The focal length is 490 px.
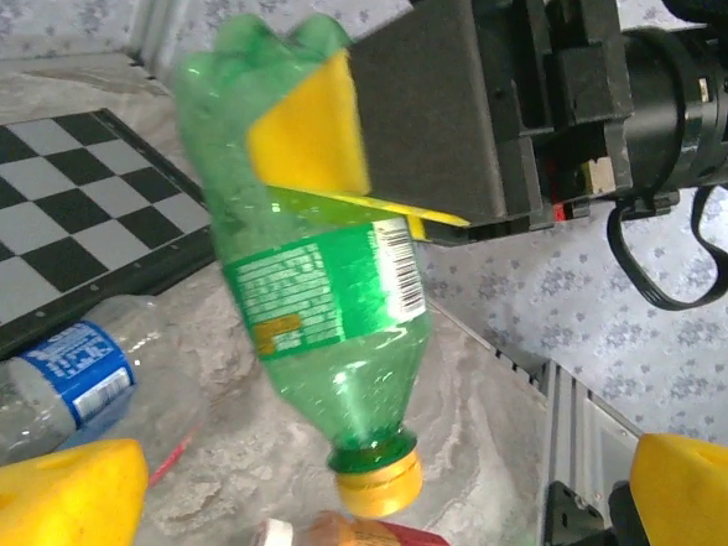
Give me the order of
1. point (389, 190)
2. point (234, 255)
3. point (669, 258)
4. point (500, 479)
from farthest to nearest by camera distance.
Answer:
point (669, 258), point (500, 479), point (234, 255), point (389, 190)

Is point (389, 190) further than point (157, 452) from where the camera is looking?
No

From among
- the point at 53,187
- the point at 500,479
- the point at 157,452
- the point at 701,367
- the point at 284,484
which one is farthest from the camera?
the point at 701,367

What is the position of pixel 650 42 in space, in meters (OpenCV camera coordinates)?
(0.090, -0.072, 0.149)

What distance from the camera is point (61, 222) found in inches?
14.42

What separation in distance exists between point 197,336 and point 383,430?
0.951ft

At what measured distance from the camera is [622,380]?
667mm

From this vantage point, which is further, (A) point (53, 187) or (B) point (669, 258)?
(B) point (669, 258)

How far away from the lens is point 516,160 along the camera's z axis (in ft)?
0.406

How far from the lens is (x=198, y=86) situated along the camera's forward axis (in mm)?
145

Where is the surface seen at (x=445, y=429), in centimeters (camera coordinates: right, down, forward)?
(8.2, 15.8, 48.6)

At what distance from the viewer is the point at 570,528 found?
463 mm

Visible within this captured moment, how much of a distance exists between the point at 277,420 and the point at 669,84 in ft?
1.140

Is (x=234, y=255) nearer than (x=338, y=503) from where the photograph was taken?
Yes

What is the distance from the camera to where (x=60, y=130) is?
1.413ft

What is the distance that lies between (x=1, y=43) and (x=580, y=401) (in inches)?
31.91

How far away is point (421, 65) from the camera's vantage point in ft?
0.384

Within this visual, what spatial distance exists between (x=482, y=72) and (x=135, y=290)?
12.98 inches

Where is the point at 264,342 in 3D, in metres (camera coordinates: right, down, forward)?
(-0.030, 0.021, 0.146)

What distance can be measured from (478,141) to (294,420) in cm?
33.5

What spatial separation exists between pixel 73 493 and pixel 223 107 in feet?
0.344

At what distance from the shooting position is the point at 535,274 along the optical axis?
0.647 metres

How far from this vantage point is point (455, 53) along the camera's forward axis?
4.59 inches
